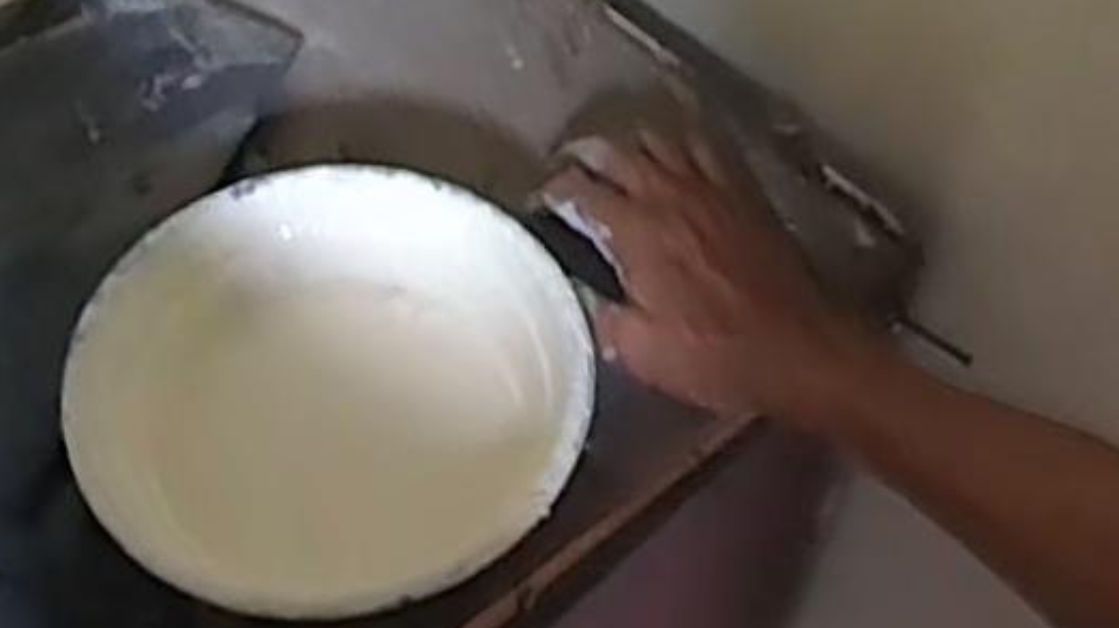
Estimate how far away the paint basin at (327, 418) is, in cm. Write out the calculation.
Edge pixels: (59, 396), (595, 396)
True span ≈ 21.3 cm
Apparent span = 595 - 59 = 536 px
Focal length ≈ 1390 px
Distance from the camera = focal length × true span / apparent span = 1390 × 21.3 / 536 = 55.2 cm
